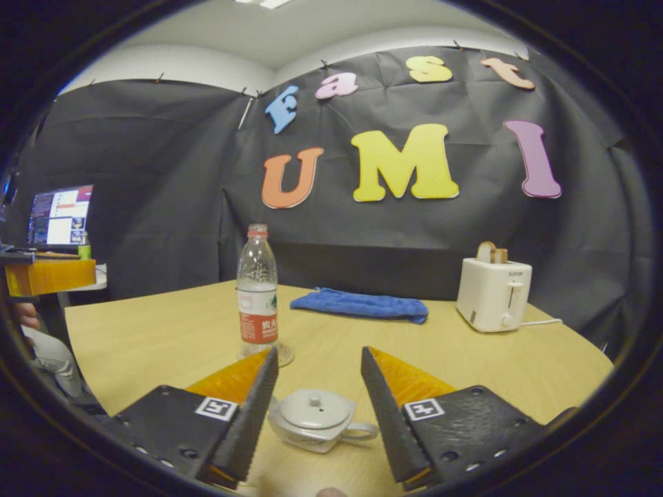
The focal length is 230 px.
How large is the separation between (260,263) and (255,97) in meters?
1.571

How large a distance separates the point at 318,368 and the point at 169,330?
0.318 m

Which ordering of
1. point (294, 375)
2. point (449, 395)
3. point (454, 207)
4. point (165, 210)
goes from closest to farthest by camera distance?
point (449, 395) < point (294, 375) < point (454, 207) < point (165, 210)

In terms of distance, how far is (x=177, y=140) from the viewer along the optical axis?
879 millimetres

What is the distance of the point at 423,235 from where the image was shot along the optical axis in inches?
24.43

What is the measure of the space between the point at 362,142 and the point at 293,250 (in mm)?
546

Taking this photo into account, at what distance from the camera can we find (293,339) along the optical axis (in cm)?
36.6

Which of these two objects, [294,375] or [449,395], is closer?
[449,395]

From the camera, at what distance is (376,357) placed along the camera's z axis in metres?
0.122

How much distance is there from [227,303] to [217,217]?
2.338 feet

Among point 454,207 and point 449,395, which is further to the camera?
point 454,207

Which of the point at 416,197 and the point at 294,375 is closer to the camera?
the point at 294,375

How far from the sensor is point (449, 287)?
1.921 ft

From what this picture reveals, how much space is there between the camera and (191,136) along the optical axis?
0.933m

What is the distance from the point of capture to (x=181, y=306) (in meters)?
0.482

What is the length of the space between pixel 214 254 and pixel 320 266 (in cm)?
64.7

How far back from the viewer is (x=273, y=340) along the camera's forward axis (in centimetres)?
28.6

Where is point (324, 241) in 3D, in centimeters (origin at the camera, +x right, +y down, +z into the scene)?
(-2.3, -2.7, 78.9)

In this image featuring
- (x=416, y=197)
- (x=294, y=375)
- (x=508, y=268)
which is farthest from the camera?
(x=416, y=197)

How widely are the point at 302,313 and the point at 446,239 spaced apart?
46.8cm

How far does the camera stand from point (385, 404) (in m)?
0.074

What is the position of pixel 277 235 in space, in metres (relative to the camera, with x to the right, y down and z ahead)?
(-0.219, -0.060, 0.882)

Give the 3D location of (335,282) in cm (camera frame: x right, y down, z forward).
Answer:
(1.4, 13.7, 76.8)
